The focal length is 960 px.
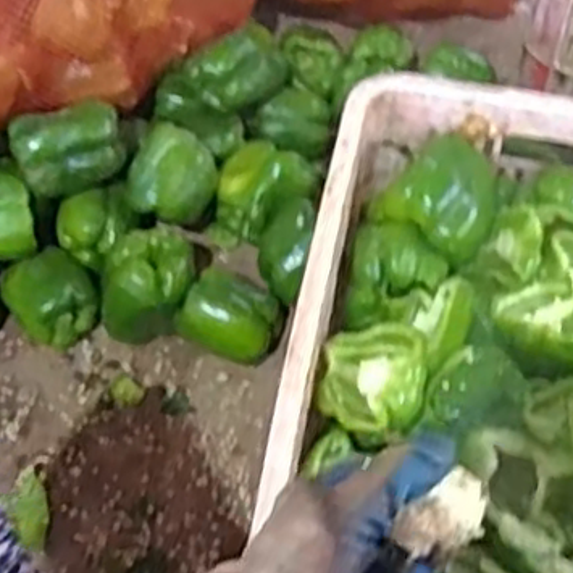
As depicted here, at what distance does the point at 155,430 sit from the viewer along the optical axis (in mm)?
915

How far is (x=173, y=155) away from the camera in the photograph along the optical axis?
0.939m

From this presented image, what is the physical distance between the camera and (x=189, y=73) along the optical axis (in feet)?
3.261

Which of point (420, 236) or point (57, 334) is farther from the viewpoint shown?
point (57, 334)

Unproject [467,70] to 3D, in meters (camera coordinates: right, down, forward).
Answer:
(0.206, -0.246, 1.069)

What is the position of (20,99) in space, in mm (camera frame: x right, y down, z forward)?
(-259, -183, 932)

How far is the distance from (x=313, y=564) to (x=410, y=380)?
0.243 m

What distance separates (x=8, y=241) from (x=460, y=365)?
0.451 m

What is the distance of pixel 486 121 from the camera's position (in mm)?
775

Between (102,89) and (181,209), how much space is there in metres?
0.150

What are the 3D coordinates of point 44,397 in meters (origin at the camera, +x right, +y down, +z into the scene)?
(-0.225, 0.101, 0.937)

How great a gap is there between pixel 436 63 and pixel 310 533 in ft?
2.385

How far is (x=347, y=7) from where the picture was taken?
3.774 ft

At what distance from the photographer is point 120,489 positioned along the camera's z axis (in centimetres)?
88.7

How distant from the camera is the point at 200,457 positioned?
0.900 m

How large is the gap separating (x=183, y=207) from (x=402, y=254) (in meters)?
0.287

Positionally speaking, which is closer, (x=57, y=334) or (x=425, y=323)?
(x=425, y=323)

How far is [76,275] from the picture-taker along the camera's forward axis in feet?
3.042

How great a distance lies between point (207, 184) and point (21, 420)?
0.910 ft

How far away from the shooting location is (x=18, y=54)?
90.3 centimetres
